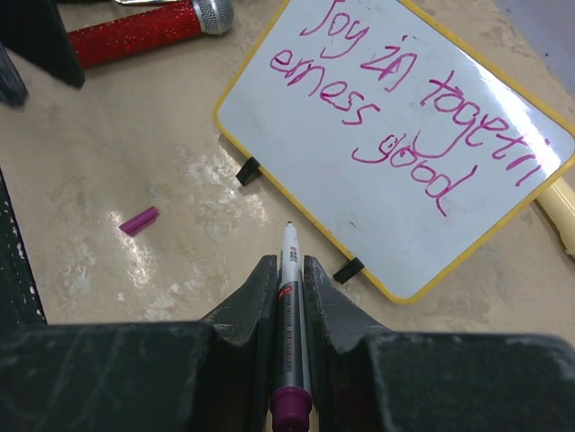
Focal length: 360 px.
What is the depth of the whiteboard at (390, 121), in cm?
32.5
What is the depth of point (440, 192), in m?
0.32
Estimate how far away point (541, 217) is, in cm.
42.1
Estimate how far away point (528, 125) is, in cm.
28.8
